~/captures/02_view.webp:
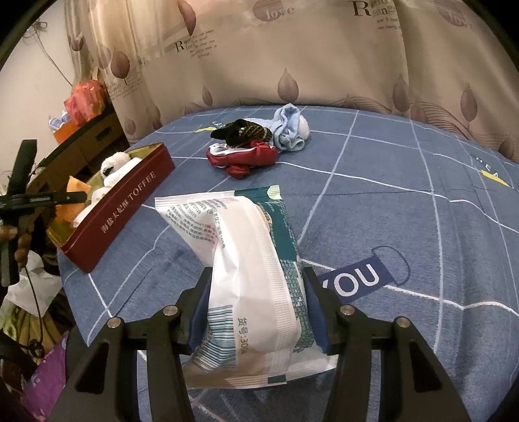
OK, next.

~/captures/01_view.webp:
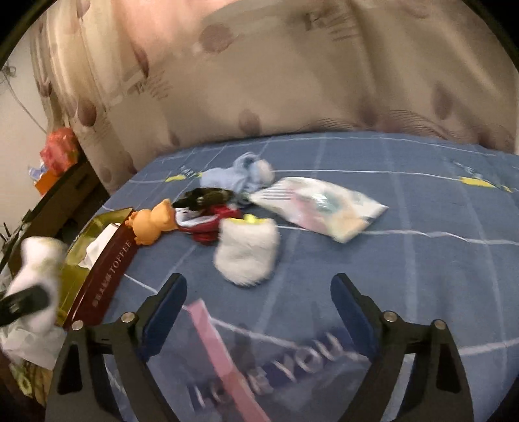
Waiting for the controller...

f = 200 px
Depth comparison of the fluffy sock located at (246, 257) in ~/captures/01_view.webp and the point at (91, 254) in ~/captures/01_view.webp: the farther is the point at (91, 254) in ~/captures/01_view.webp.
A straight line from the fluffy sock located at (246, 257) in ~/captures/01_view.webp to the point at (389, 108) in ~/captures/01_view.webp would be 0.40 metres long.
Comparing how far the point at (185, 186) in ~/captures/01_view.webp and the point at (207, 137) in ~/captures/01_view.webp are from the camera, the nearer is the point at (185, 186) in ~/captures/01_view.webp.
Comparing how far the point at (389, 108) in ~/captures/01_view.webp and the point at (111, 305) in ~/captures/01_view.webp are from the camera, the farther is the point at (389, 108) in ~/captures/01_view.webp.
